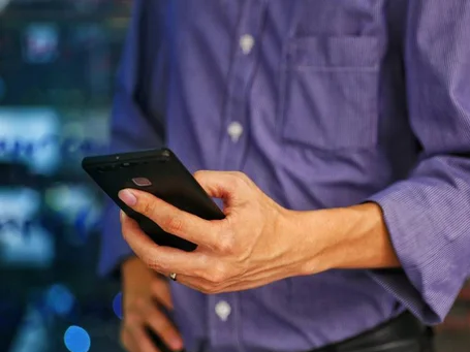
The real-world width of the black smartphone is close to 2.7 inches.
